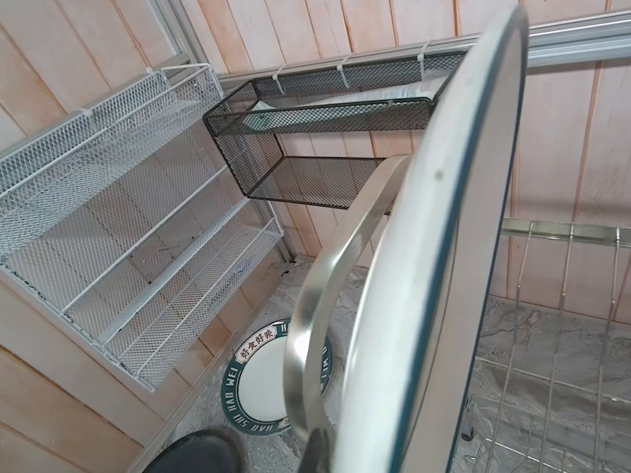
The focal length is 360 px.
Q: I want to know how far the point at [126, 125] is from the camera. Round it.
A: 48 cm.
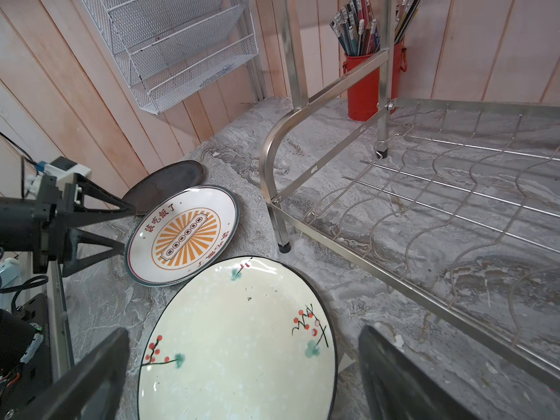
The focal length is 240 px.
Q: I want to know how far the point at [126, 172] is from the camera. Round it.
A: 58 cm.
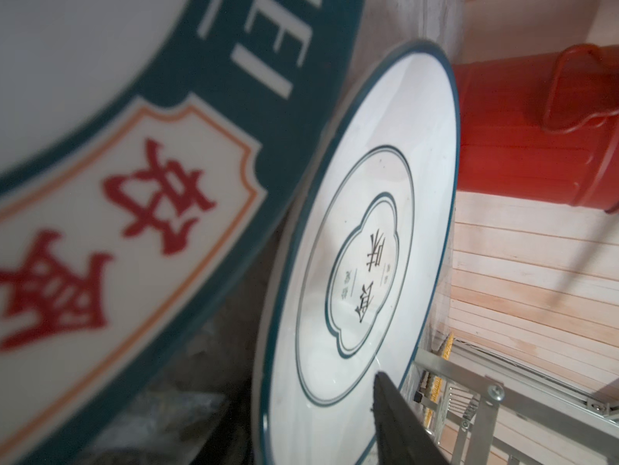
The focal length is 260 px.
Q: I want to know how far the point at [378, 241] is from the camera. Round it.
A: 14 cm.
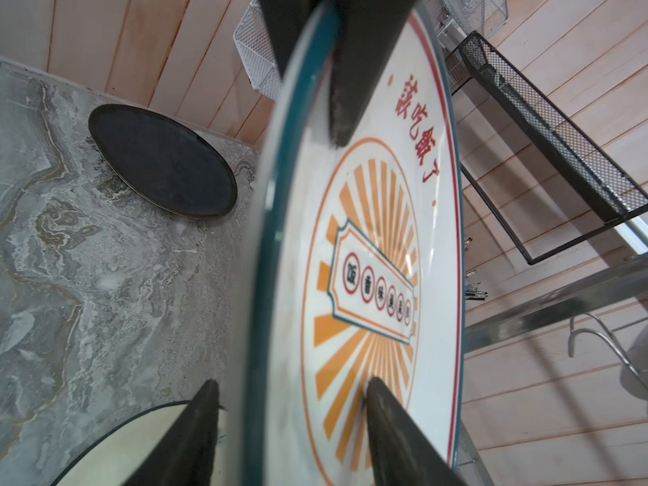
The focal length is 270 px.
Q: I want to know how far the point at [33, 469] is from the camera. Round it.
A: 16 cm.
